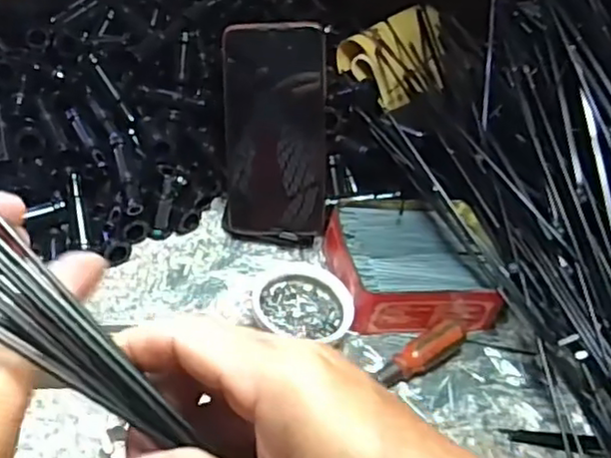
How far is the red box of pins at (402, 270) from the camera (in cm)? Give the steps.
Edges: (331, 209), (494, 323)
Real size ≈ 15.7 cm
Apparent size = √((494 - 331)² + (323 - 209)²) = 199 px
Focal length ≈ 660 px
Depth = focal length · real size / apparent size = 660 · 15.7 / 199 = 52.1 cm
